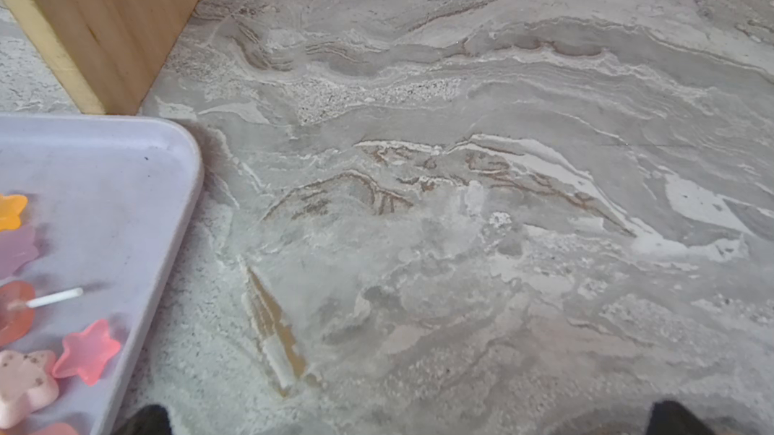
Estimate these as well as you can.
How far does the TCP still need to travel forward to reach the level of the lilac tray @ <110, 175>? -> 0.136 m
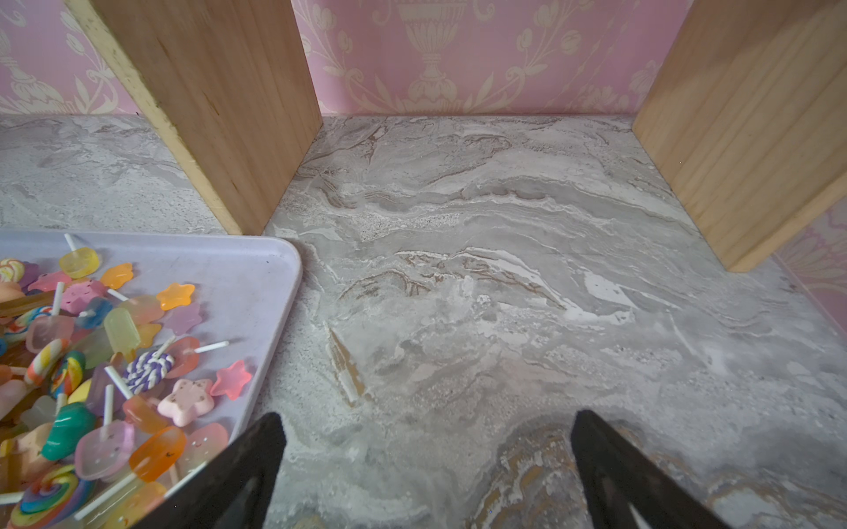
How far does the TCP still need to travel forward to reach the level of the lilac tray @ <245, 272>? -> 0.136 m
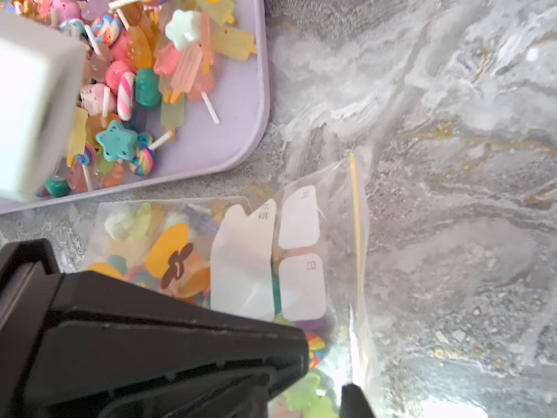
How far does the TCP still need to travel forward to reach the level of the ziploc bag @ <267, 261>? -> 0.069 m
